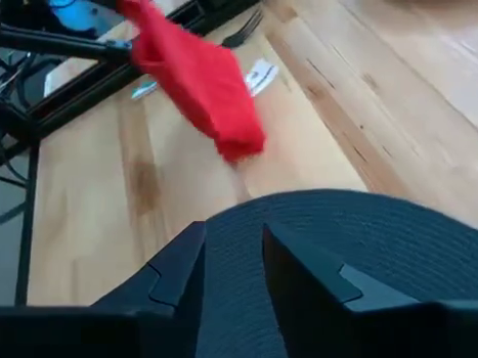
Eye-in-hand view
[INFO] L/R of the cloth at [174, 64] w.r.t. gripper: left
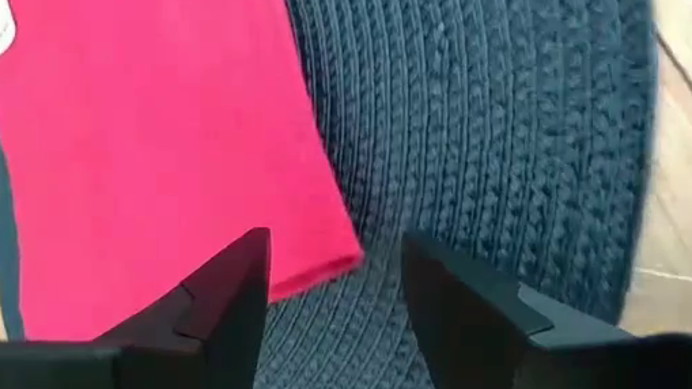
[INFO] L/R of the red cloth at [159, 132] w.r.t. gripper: left
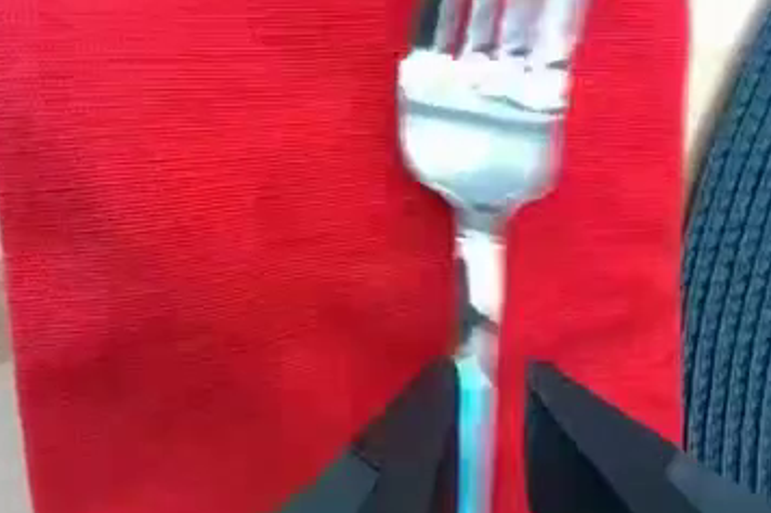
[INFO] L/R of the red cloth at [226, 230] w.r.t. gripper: left
